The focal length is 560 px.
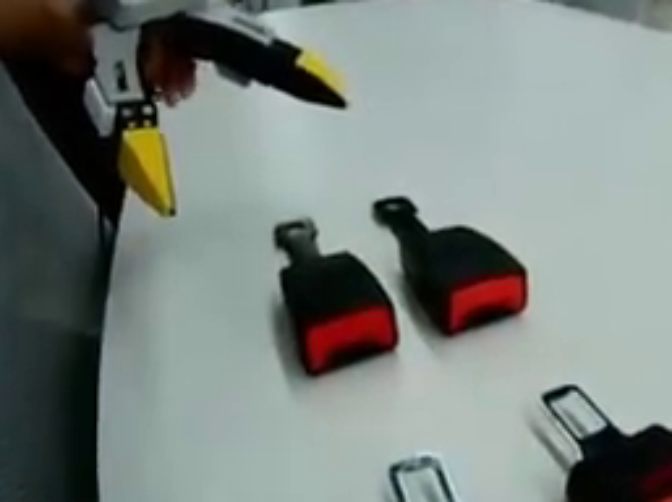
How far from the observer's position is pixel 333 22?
1.261 metres

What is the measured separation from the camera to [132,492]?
0.736 ft

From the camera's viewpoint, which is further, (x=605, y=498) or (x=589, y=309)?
(x=589, y=309)

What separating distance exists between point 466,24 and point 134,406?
1.094m

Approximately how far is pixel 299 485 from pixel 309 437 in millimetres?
25

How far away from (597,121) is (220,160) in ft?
1.322

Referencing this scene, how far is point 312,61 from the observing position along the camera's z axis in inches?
13.54

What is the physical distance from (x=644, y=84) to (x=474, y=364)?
2.136 feet

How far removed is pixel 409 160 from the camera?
486 mm

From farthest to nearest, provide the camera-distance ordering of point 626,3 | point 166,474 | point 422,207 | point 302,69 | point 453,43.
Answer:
point 626,3 → point 453,43 → point 422,207 → point 302,69 → point 166,474

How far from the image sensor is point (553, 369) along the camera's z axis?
0.824 feet

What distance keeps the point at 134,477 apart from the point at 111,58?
0.231 meters

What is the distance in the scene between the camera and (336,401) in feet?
0.838

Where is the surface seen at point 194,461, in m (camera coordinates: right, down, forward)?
(-0.070, 0.090, 0.236)

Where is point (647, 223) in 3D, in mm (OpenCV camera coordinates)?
(226, -25, 363)

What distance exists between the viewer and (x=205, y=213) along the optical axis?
0.443 m

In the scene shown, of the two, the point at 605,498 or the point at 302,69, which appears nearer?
the point at 605,498

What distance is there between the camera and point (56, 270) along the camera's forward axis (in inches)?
14.71

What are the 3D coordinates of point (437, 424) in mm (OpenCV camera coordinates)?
(43, 77, 234)

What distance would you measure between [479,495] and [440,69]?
27.03 inches

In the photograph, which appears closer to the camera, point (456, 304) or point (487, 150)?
point (456, 304)

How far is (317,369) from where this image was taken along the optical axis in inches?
10.46

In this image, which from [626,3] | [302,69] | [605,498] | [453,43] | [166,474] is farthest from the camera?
[626,3]
